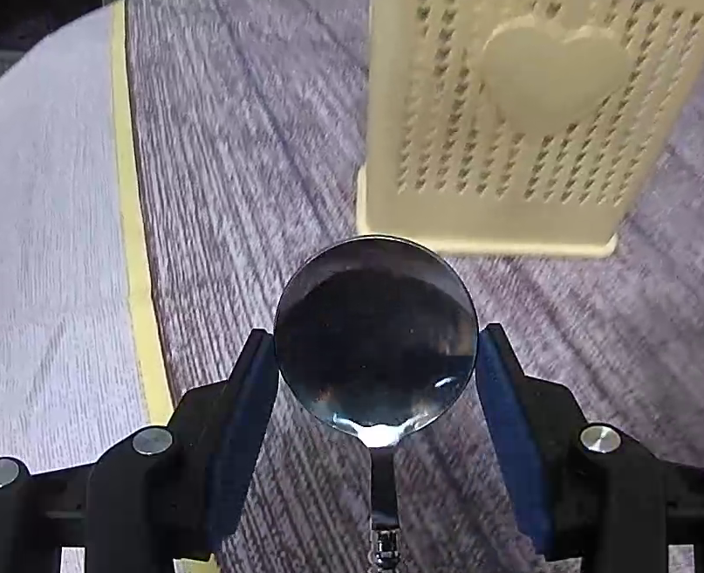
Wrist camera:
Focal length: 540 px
How far is the spot at pixel (371, 216) from where the picture was taken?
About 24.1 cm from the camera.
Tell me how far into the scene the spot at pixel (670, 286) sits, measured from the camera.
The camera is 23.8 cm from the spot at pixel (670, 286).
Estimate how far from the lens the spot at pixel (213, 480) is.
Around 7.9 cm.
Does the spot at pixel (83, 51) fall at a range of less than 20 cm from the camera? True or false?
False
Depth-wise, how much farther is the spot at pixel (468, 403) than the spot at pixel (299, 520)?
Around 3.0 cm, I think.
From this vantage point, how far off is the spot at pixel (235, 568)?
Looks like 15.8 cm.
I'd like to know the distance between the spot at pixel (468, 403) and the spot at pixel (670, 286).
I get 12.9 cm.
